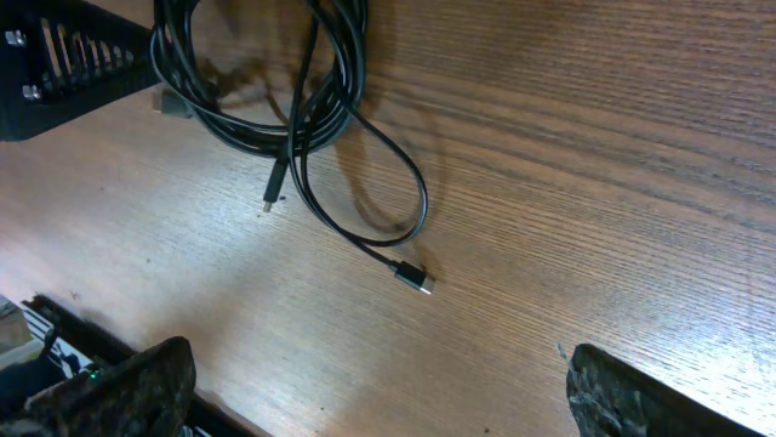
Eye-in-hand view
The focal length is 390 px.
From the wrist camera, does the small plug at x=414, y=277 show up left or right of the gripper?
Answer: Right.
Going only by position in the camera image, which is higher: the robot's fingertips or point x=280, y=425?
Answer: The robot's fingertips.
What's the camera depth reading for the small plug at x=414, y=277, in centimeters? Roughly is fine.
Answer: 22 centimetres.
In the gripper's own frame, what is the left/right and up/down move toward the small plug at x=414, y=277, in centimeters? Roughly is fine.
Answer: Right: 2 centimetres and down: 5 centimetres.
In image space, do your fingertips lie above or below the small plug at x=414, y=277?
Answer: Below.
